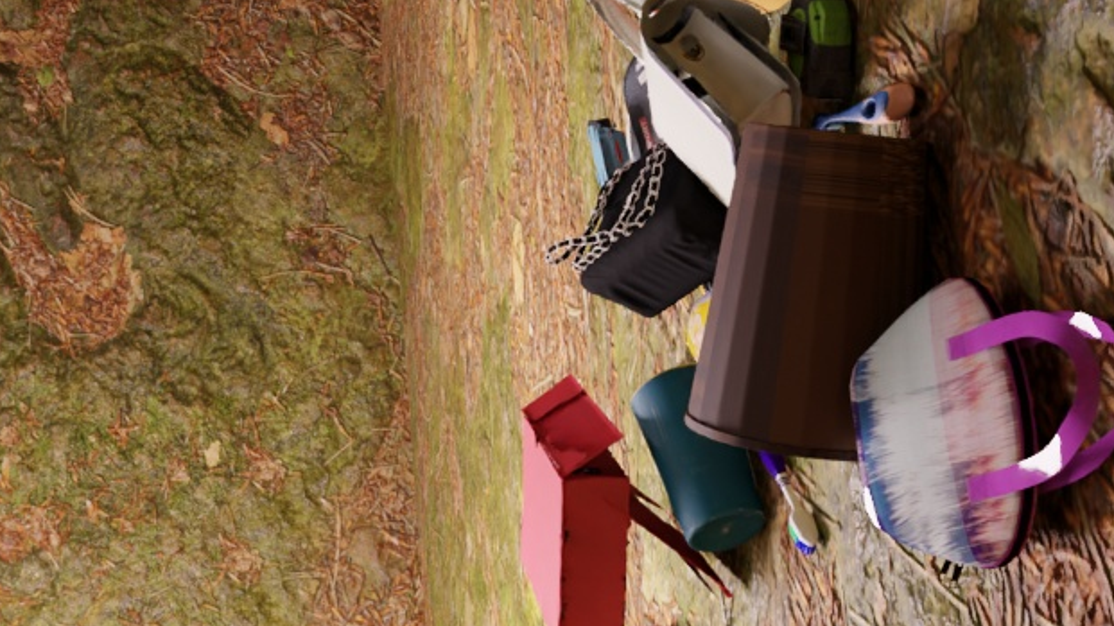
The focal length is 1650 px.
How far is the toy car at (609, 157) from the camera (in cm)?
133.0
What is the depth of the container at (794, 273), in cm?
90.3
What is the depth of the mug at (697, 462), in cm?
120.1
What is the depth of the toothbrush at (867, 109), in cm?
96.6
